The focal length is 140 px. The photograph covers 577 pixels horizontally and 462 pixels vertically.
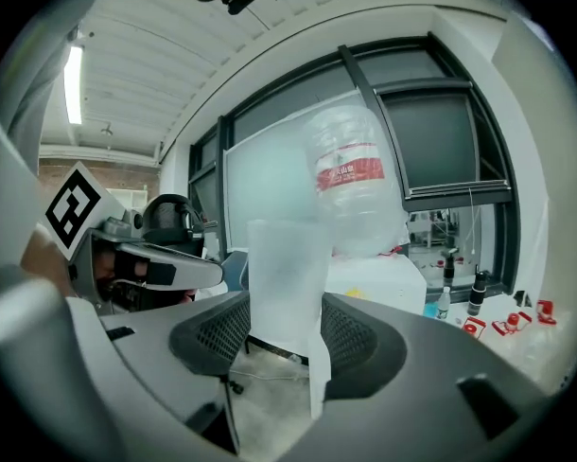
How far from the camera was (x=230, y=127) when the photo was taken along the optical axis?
1.651 meters

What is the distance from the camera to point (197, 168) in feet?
6.968

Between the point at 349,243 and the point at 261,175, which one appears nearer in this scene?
the point at 349,243

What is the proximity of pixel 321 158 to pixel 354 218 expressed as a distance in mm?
191

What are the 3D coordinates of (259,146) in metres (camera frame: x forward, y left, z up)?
(1.335, 0.301, 0.879)

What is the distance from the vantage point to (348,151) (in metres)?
0.314

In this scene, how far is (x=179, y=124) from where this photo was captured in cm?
163.5

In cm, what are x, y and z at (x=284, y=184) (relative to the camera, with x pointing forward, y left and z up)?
(120.8, 3.8, 40.9)

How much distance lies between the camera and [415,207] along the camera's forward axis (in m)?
0.673

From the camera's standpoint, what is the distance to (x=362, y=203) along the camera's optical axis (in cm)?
31.9

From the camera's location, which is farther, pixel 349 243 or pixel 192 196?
pixel 192 196

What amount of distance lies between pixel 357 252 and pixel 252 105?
204.9 cm

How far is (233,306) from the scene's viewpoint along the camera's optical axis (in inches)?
3.53

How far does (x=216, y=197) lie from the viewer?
5.225 feet

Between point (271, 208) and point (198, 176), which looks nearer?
point (271, 208)

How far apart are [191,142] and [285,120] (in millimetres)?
1978

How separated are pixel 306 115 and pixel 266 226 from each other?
4.590 feet
